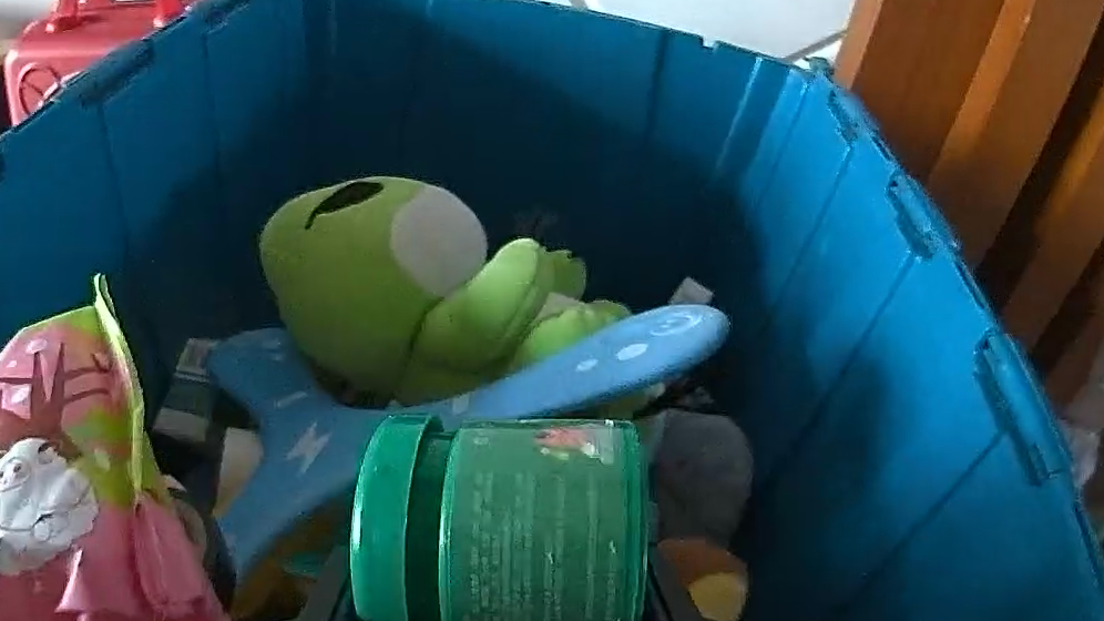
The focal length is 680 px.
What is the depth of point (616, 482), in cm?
9.7
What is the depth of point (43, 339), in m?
0.132
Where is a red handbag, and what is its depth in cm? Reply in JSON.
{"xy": [87, 21], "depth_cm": 49.9}
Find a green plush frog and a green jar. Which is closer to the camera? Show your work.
Green plush frog: pixel (389, 292), depth ≈ 28.8 cm
Green jar: pixel (500, 537), depth ≈ 9.3 cm
Comparison: 9.3 < 28.8
Answer: green jar
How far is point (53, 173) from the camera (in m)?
0.231
